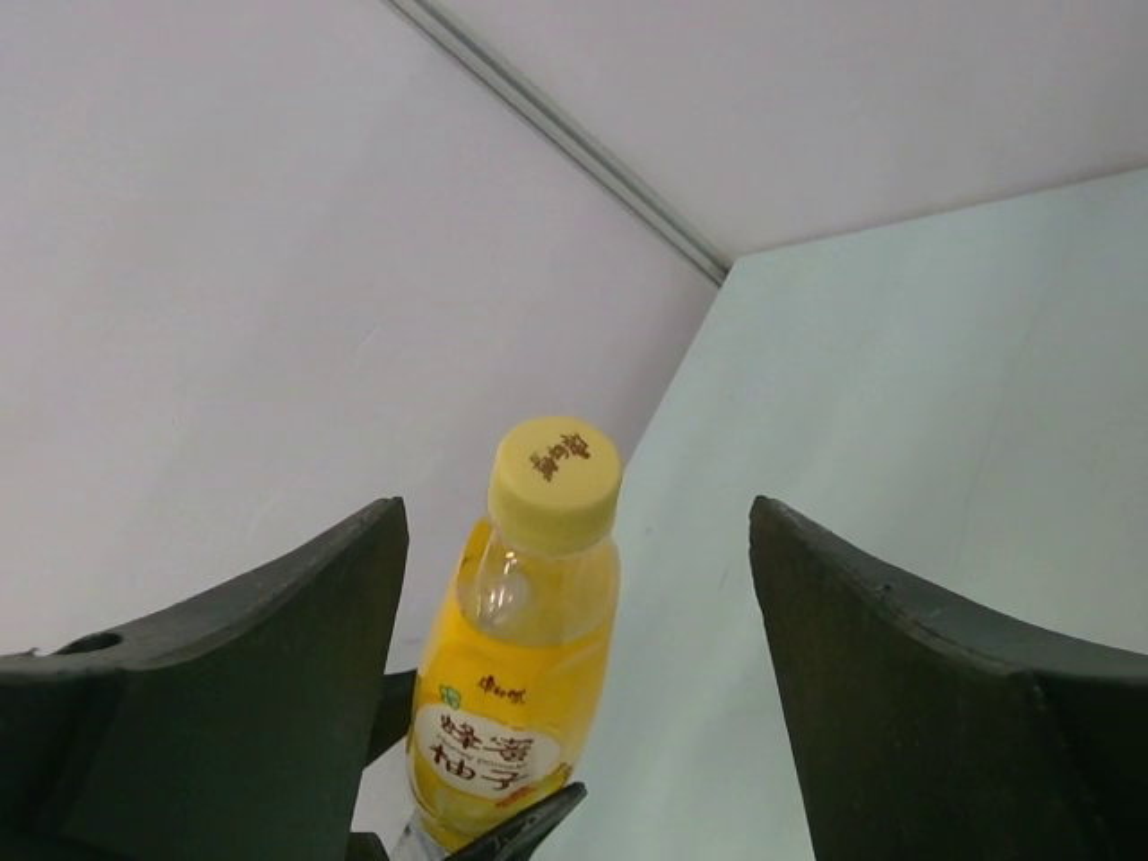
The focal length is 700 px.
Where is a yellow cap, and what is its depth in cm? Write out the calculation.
Location: (556, 479)
Endpoints: (541, 551), (568, 419)
Size in pixels = sqrt((568 - 541)^2 + (551 - 419)^2) = 135 px
True size ≈ 3.2 cm
Depth = focal length * true size / size in pixels = 700 * 3.2 / 135 = 16.6 cm
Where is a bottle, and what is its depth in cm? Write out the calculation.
Location: (512, 671)
Endpoints: (439, 614), (608, 662)
Size in pixels = sqrt((608 - 439)^2 + (662 - 614)^2) = 176 px
True size ≈ 5.1 cm
Depth = focal length * true size / size in pixels = 700 * 5.1 / 176 = 20.3 cm
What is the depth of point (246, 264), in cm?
70.4
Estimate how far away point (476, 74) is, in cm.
77.9
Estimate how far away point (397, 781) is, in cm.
81.5
